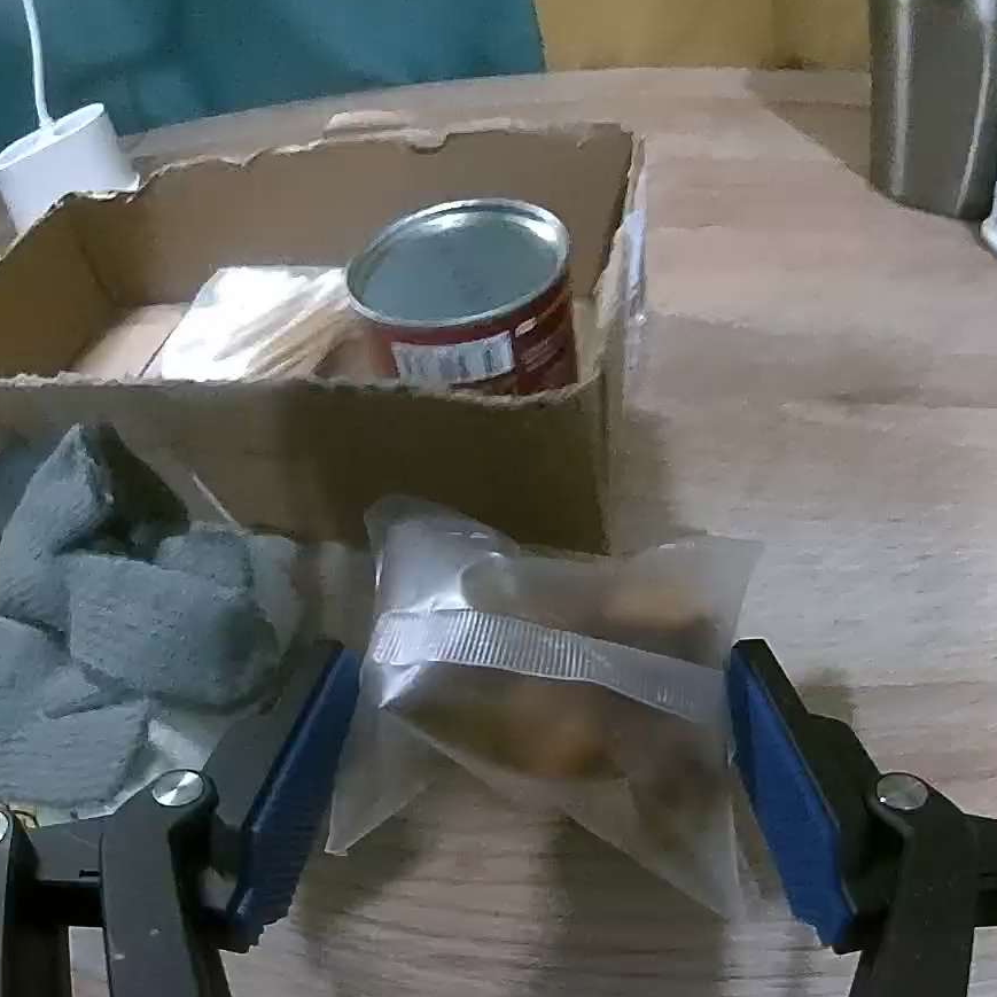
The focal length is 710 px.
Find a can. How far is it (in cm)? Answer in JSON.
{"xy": [461, 295], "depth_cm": 15.6}
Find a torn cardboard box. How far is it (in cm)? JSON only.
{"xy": [60, 326], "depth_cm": 26.3}
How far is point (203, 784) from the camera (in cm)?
7.2
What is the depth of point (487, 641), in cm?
10.0
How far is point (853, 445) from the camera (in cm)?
19.6
